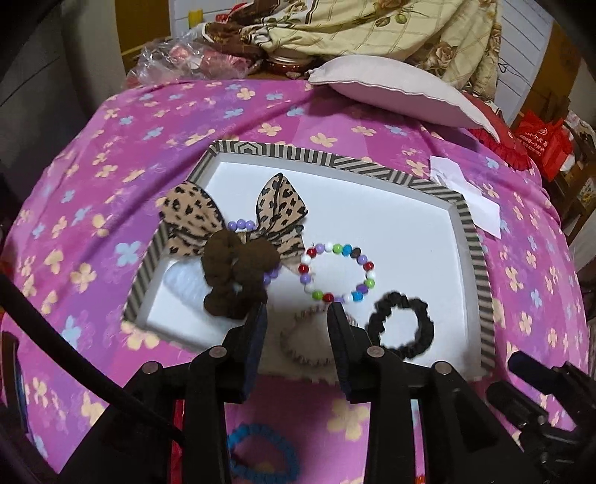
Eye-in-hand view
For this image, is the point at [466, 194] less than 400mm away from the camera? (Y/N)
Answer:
Y
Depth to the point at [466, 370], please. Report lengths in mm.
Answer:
163
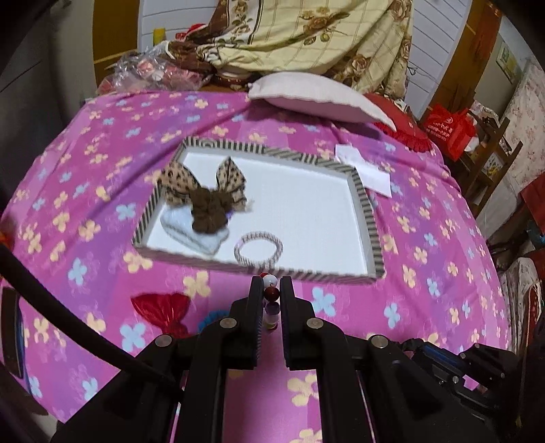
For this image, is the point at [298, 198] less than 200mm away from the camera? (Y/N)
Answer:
N
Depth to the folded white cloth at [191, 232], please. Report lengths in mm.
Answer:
235
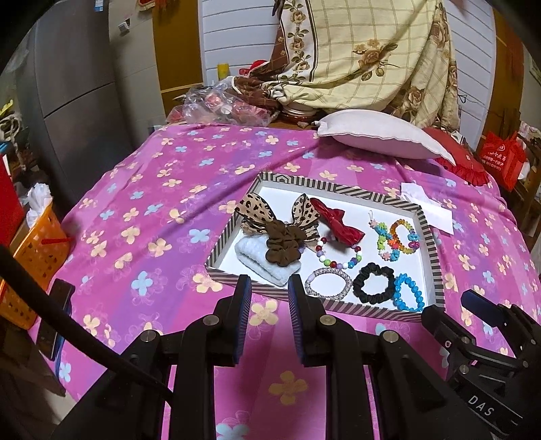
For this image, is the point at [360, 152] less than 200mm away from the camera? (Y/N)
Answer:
N
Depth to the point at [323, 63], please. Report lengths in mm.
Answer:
703
